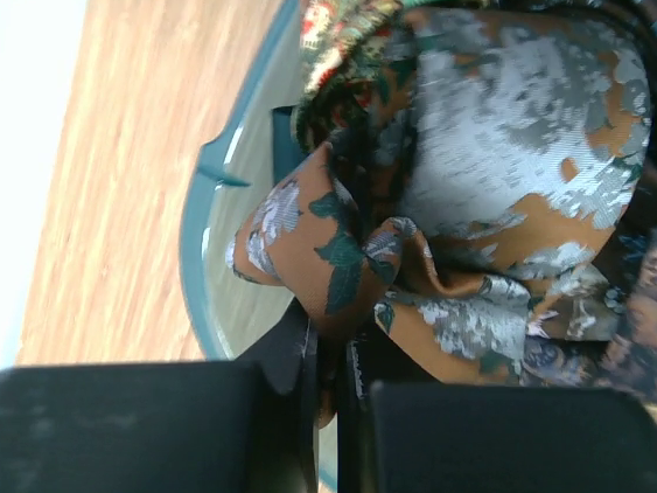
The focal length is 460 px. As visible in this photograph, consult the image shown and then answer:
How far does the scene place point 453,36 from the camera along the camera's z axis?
0.102 m

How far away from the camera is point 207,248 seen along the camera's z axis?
7.15 inches

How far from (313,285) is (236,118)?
0.315 feet

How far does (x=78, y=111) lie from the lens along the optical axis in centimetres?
30.4

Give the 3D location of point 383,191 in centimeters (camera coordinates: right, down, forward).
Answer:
(1.4, -1.4, 11.8)

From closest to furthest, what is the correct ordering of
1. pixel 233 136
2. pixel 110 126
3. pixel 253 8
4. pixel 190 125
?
pixel 233 136, pixel 253 8, pixel 190 125, pixel 110 126

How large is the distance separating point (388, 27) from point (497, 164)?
0.043 m

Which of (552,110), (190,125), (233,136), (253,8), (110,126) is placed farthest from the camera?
(110,126)

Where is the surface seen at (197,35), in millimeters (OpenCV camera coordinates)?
(-75, -121, 263)

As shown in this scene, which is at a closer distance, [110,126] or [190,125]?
[190,125]

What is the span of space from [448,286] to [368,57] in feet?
0.206

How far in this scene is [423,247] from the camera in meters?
0.109

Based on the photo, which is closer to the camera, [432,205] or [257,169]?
[432,205]

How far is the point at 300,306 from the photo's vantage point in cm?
12.1

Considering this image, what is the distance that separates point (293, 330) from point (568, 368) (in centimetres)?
10.5

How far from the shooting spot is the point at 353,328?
3.97 inches

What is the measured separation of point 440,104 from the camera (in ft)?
0.337

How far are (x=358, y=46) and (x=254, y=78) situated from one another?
0.196 feet

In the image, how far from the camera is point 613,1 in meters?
0.105

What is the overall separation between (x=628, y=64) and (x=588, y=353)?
9.4 centimetres

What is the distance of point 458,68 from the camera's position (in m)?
0.102

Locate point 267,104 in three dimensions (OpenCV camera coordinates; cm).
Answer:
(-2.1, -5.0, 16.2)
